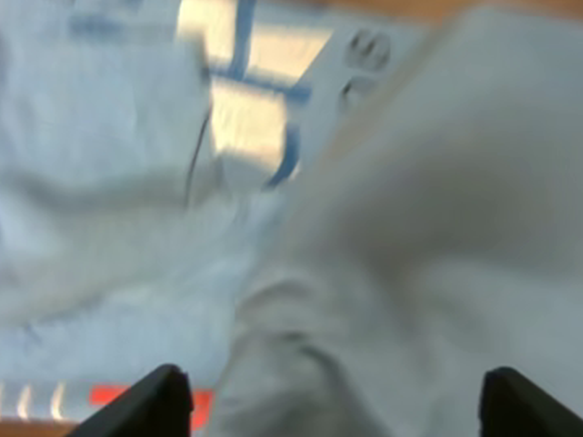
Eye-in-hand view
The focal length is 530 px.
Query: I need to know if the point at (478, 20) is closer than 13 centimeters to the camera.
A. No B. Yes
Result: A.
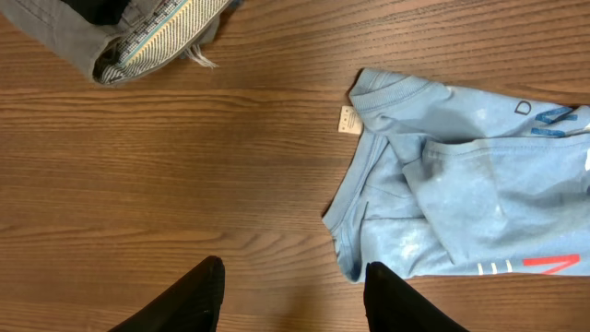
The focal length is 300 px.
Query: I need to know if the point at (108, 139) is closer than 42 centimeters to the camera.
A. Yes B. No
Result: A.
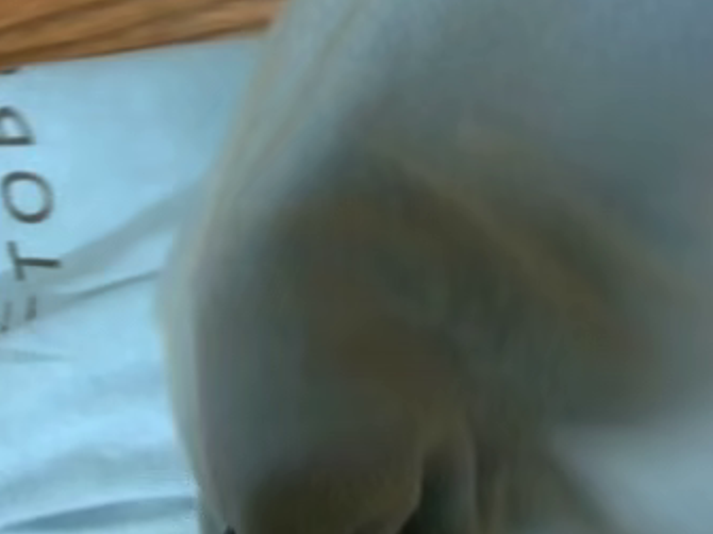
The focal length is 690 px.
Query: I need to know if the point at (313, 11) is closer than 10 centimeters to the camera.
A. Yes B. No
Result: B.
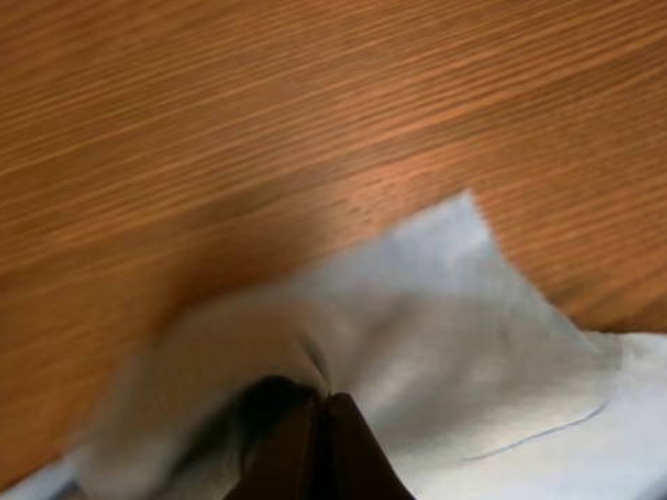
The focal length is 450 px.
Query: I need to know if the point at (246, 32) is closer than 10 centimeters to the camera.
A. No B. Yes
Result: A.
